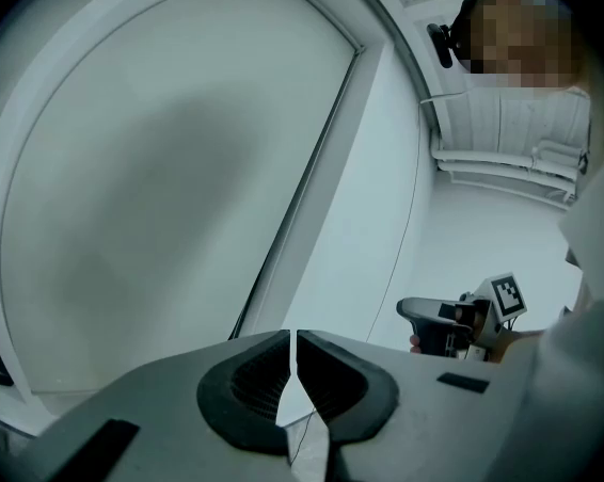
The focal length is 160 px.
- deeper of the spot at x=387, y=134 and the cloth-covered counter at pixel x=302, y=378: Not in view.
